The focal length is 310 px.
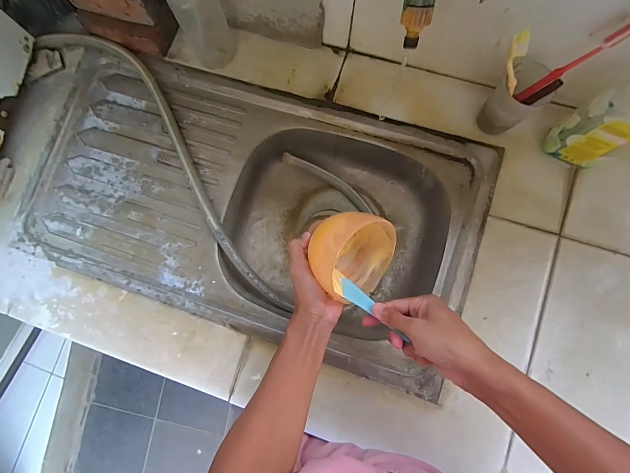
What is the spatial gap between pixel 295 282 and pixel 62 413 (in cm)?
136.1

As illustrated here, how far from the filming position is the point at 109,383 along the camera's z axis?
1.258 metres

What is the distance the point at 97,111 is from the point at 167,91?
0.130 metres

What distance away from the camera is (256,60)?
1.825ft

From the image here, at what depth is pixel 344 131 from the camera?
1.808 ft

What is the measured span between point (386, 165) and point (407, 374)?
0.358 meters

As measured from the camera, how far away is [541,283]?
49.6 centimetres

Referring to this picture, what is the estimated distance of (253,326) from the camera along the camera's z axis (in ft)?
1.580

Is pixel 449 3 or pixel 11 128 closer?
pixel 449 3

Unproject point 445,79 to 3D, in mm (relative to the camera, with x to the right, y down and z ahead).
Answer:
(214, -259, 548)

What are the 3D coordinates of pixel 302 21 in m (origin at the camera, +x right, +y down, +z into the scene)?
(-0.022, -0.341, 0.509)

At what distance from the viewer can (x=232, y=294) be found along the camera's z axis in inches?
19.50

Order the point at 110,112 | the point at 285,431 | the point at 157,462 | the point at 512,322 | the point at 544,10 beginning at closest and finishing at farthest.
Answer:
the point at 285,431, the point at 544,10, the point at 512,322, the point at 110,112, the point at 157,462

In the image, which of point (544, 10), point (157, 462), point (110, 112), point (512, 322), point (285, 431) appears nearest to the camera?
point (285, 431)

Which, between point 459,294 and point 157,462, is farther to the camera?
point 157,462

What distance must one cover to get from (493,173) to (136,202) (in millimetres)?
586

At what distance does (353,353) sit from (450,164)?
0.343 metres

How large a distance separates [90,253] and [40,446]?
1.178 metres

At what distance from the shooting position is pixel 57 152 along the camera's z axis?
0.529 metres

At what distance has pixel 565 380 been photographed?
0.470 metres

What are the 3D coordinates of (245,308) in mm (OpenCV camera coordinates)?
(-113, 114, 492)

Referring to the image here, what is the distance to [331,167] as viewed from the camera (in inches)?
24.94
